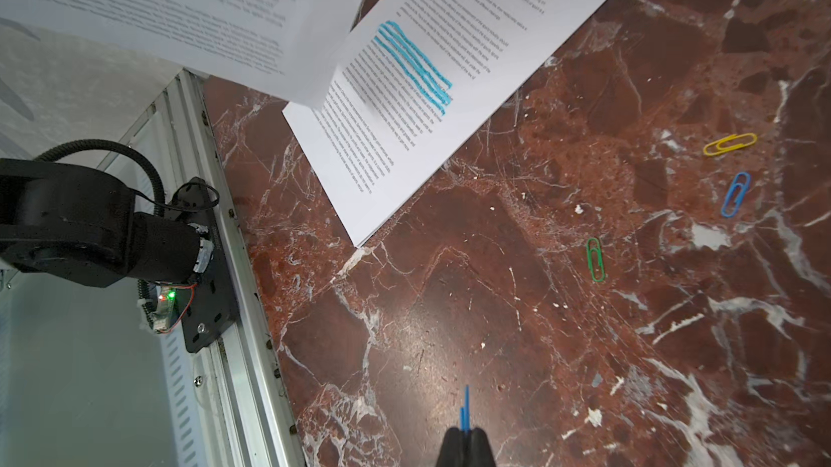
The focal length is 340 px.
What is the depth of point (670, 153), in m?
0.227
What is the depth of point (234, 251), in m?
0.379
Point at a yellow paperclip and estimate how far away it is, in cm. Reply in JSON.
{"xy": [736, 137], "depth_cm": 21.4}
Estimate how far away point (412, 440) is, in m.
0.251
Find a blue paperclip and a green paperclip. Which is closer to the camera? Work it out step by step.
Blue paperclip: at (739, 187), depth ≈ 20.7 cm
Green paperclip: at (592, 241), depth ≈ 23.4 cm
Compare the depths: 20.7 < 23.4
Closer to the camera: blue paperclip
